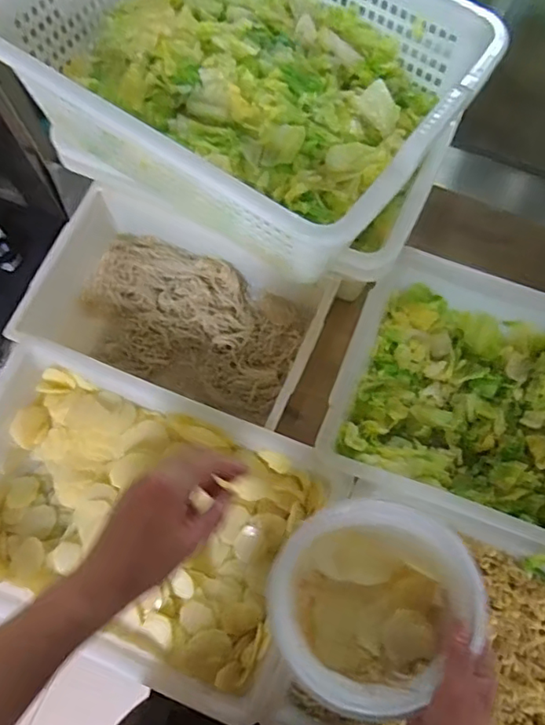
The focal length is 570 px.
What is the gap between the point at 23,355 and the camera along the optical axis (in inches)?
27.17

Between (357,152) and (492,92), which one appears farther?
(492,92)

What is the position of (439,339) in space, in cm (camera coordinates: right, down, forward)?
(20.9, -2.7, 71.1)

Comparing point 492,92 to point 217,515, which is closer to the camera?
point 217,515

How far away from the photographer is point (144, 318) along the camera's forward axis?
77.4cm

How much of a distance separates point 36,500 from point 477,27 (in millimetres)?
700

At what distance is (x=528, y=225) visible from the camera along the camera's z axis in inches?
31.95

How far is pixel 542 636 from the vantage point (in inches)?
22.82

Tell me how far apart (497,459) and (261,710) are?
385mm

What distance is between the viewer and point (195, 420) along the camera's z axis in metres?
0.620

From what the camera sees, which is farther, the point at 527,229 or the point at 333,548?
the point at 527,229

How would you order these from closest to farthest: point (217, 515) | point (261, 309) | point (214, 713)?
point (217, 515)
point (214, 713)
point (261, 309)

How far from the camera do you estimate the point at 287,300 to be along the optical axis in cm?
78.1

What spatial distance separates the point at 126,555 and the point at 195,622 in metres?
0.232

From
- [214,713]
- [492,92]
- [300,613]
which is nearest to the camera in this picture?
[300,613]

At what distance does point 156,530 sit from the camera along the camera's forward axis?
38.8 cm

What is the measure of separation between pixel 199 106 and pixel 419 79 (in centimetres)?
24.3

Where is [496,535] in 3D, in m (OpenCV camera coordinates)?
(0.242, 0.188, 0.587)

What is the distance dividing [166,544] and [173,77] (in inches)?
18.00

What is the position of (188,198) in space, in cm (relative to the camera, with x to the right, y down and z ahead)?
(-8.3, -15.9, 59.2)

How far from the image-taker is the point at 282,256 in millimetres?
554

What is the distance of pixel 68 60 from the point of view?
27.00 inches

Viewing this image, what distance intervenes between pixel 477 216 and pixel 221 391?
44.6cm
